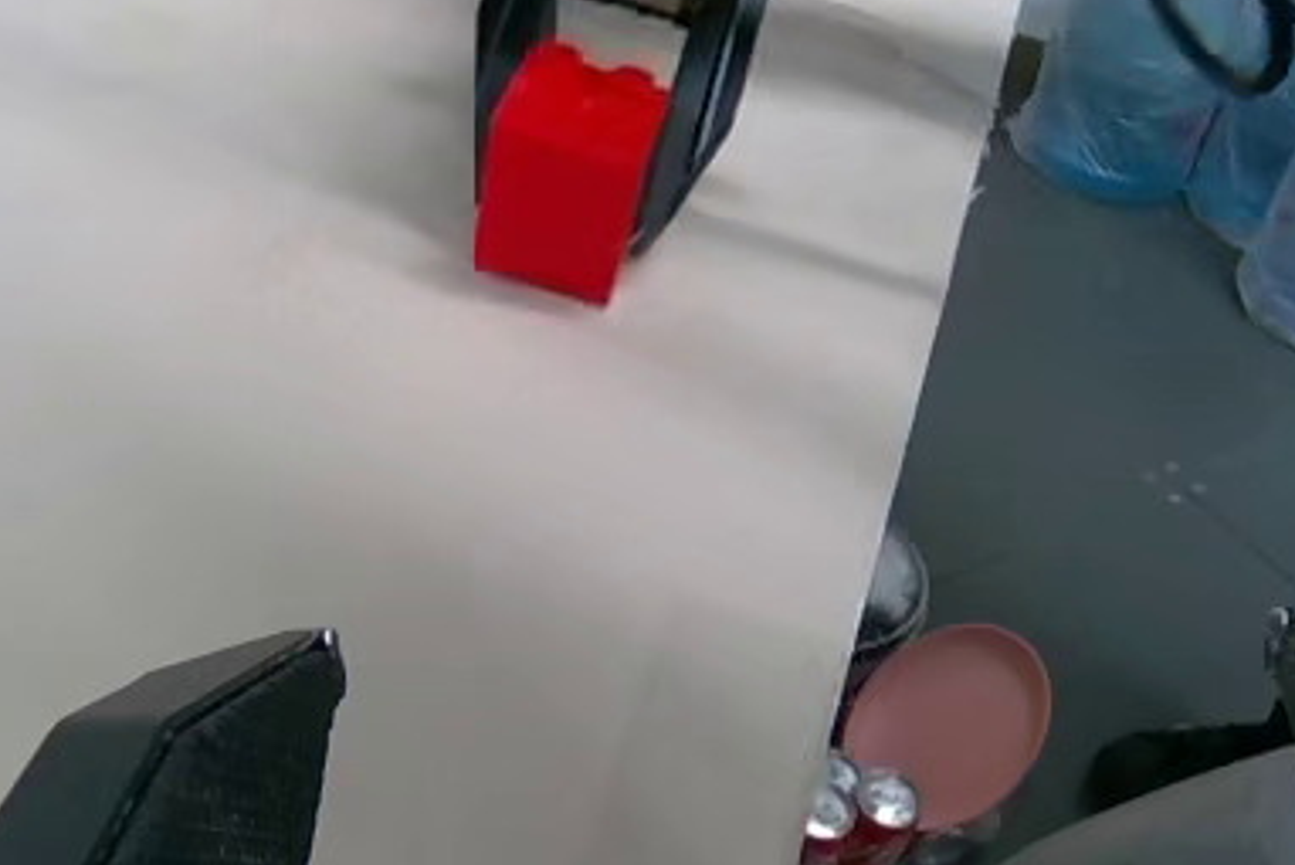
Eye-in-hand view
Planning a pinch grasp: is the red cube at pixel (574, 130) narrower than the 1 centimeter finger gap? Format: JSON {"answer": false}
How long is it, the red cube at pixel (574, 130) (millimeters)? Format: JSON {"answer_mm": 46}
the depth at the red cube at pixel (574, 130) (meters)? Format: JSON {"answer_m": 0.26}
